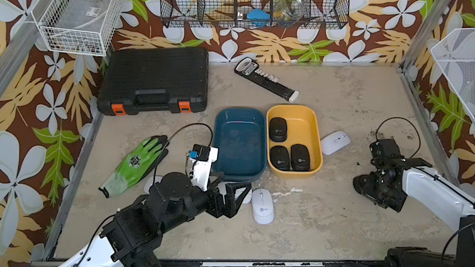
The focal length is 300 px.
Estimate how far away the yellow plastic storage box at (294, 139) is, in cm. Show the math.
Endpoints: (293, 103), (296, 175)
Real size ≈ 23.3 cm
Apparent size = √((296 - 293)² + (175 - 103)²) = 72 px
Depth = focal length × real size / apparent size = 300 × 23.3 / 72 = 97.1 cm
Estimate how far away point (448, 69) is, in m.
1.019
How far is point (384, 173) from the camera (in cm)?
66.6
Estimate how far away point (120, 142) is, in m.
1.004
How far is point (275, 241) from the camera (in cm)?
81.9
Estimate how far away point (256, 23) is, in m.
0.952
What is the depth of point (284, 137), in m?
0.998
